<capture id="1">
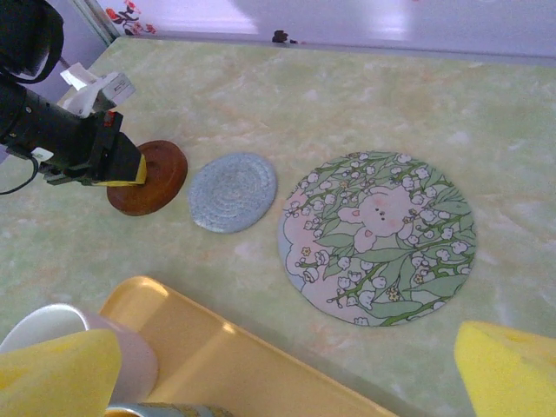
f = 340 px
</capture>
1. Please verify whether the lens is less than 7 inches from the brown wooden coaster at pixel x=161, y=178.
no
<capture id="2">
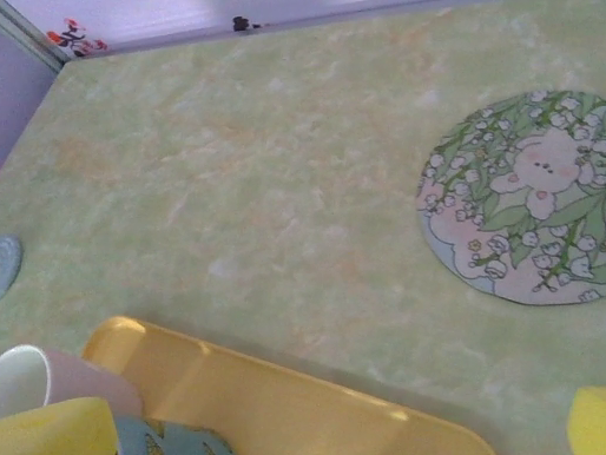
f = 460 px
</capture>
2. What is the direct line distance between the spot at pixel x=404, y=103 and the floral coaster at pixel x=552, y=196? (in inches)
6.4
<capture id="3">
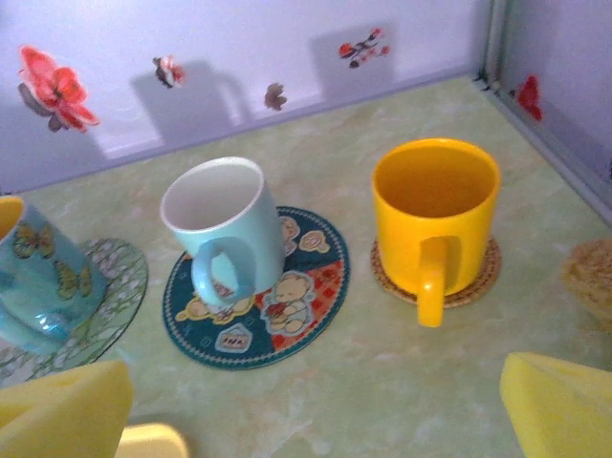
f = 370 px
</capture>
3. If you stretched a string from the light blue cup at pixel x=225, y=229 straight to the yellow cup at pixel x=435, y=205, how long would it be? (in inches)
6.5
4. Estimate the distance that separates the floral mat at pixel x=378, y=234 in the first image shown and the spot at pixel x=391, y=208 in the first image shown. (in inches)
1.2
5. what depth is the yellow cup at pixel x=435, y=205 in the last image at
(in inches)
11.7
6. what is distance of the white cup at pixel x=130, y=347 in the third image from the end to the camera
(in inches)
10.4
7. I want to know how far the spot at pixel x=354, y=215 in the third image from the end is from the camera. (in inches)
13.1
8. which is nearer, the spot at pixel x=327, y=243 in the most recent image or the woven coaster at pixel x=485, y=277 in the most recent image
woven coaster at pixel x=485, y=277 in the most recent image
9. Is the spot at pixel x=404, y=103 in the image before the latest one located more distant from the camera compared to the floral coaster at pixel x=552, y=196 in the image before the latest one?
yes
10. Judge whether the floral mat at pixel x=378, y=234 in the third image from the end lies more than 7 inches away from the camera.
yes
